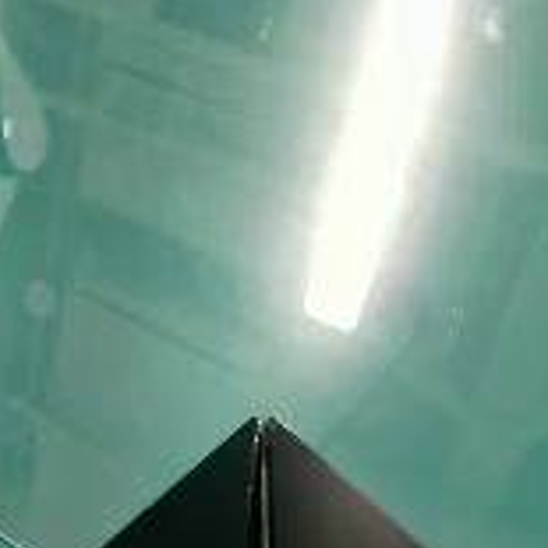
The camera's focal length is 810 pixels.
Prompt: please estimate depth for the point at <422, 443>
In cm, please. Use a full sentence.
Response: The scene depth at the point at <422, 443> is 32.4 centimetres.

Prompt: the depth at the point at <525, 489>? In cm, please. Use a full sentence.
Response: Looking through the camera, the point at <525, 489> is about 31.2 centimetres away.

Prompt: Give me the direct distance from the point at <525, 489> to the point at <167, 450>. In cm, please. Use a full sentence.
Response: The Euclidean distance from the point at <525, 489> to the point at <167, 450> measures 17.0 centimetres.

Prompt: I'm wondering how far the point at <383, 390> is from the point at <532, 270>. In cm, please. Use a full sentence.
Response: Measured point to point, the point at <532, 270> and the point at <383, 390> are 7.6 centimetres apart.

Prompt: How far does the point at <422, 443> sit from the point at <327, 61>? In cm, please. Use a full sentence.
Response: In the real scene, the point at <327, 61> and the point at <422, 443> are separated by 15.2 centimetres, point to point.

